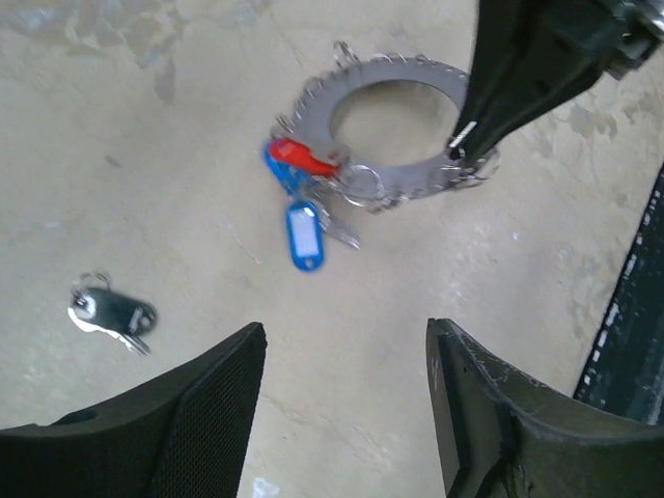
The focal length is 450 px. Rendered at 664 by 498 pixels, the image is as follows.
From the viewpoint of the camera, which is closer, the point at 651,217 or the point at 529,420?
the point at 529,420

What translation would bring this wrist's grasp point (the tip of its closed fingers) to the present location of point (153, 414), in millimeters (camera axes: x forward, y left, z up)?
(-74, 35, -1)

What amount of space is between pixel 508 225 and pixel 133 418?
31.8cm

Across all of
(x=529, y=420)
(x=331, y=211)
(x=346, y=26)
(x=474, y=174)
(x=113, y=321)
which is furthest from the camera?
(x=346, y=26)

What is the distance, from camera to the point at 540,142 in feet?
1.152

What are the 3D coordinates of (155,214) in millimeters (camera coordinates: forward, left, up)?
(305, 115, 23)

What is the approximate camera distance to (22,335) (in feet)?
0.936

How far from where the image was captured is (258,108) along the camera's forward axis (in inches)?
12.76

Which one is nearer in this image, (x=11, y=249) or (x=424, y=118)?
(x=11, y=249)

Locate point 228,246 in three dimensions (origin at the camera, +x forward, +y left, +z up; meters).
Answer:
(0.308, 0.068, 0.002)

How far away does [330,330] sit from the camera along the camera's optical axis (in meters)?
0.309

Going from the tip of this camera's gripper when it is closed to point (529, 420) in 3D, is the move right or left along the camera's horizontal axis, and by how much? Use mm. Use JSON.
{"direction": "right", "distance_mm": 25}

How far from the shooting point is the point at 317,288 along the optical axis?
0.312 meters

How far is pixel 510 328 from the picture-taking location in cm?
32.6

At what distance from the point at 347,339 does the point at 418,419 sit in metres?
0.076

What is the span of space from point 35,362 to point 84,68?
0.191 metres

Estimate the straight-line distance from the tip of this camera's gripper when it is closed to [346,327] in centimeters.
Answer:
16.5

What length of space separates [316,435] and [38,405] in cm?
16.8

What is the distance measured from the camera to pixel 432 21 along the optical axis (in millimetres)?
353

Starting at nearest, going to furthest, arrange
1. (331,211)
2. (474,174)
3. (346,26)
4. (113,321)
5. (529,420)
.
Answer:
(529,420), (474,174), (113,321), (331,211), (346,26)

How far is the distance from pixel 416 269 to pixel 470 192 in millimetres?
75

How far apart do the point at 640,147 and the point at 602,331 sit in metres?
0.167

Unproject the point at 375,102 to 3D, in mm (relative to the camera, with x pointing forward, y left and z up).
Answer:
(337, -33, 111)

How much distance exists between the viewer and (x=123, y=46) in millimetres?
318

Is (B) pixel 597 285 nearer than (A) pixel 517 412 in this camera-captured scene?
No

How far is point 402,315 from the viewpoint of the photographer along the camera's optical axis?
31.7cm

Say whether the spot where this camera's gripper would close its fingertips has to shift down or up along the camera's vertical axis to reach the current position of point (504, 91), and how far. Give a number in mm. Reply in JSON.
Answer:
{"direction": "up", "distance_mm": 94}
